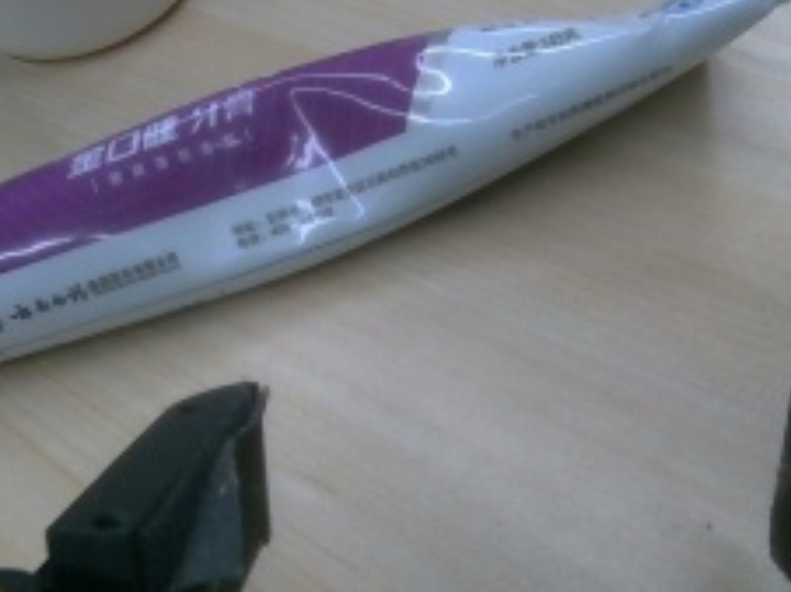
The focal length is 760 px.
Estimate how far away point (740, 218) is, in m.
0.153
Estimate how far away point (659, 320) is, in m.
0.144
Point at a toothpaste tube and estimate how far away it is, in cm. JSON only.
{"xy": [232, 169], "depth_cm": 14.4}
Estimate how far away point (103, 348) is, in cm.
15.8
